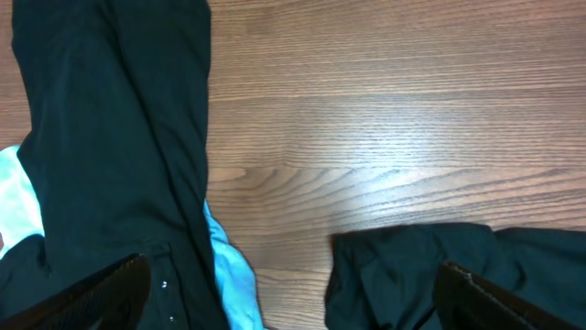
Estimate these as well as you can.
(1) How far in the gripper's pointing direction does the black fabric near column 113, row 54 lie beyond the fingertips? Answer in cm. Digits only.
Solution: 32.2
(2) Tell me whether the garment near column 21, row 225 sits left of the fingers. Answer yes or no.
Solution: Yes.
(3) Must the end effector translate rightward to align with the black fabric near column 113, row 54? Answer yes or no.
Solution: No.
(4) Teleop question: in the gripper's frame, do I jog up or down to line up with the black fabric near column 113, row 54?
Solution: up
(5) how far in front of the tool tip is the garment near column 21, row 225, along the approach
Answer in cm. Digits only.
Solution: 22.7
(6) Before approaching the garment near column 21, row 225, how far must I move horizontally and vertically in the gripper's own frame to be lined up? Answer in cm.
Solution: 34.2 to the left, then 15.7 down
